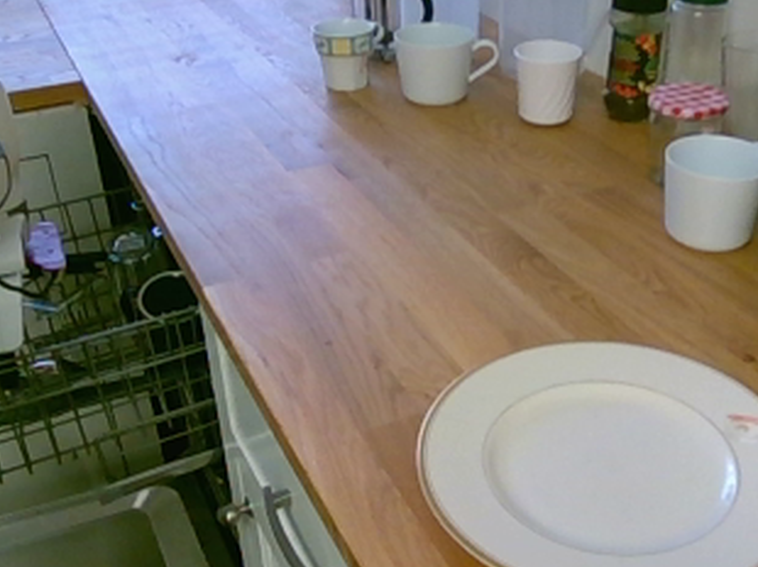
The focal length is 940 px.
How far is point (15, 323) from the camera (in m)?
0.907
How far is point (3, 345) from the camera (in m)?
0.911
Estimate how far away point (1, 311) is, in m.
0.897
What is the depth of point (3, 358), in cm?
100.8
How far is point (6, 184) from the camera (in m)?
0.861
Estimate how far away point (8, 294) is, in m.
0.896
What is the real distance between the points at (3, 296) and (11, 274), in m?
0.023
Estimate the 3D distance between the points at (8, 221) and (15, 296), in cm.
7.8
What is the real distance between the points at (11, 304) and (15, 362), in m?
0.146
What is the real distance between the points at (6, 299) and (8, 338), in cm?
4.1
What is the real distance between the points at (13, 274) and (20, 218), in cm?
6.2
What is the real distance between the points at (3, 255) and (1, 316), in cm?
5.9
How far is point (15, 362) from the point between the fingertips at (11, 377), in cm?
3.0
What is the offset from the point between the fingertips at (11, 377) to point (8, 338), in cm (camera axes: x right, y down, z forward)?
5.9, -4.9, -12.9
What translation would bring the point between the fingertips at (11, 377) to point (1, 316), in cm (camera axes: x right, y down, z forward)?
5.8, -7.0, -14.0
